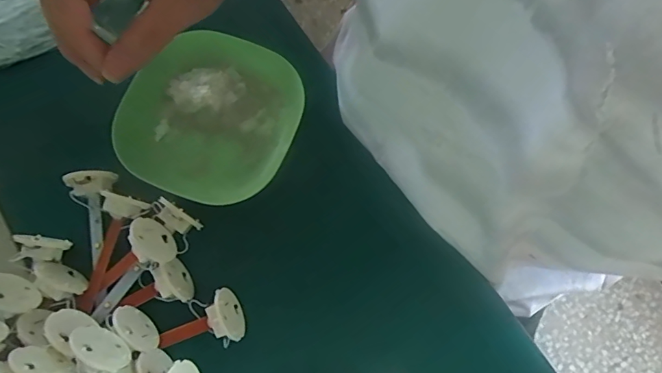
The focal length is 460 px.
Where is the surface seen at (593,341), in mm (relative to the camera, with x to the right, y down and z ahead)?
(616, 362, 1078)

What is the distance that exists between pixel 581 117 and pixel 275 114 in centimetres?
27.0

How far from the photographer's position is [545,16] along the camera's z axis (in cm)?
18.8

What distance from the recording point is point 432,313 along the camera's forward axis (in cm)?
40.4

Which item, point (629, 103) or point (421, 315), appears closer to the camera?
point (629, 103)

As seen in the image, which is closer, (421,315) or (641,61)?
(641,61)

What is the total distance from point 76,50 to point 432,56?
19.1 cm

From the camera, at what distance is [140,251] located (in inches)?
12.87

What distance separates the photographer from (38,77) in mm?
435

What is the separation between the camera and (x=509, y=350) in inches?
14.82

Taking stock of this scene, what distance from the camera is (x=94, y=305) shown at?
349 mm

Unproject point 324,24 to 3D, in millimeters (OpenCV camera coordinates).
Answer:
(-19, -484, 1376)

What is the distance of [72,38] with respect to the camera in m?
0.238

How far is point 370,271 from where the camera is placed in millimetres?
417

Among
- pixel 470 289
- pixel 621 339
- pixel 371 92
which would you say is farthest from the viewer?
pixel 621 339

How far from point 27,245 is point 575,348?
113.5 cm

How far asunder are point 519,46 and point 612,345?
3.688ft

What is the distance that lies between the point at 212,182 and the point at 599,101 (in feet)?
0.925

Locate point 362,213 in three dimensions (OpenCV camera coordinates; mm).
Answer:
(30, 25, 431)

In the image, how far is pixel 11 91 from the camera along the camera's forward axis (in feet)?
1.405

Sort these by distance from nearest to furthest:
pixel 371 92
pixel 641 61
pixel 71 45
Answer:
1. pixel 641 61
2. pixel 71 45
3. pixel 371 92

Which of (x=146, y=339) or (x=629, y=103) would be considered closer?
(x=629, y=103)

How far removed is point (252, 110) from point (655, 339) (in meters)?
1.135
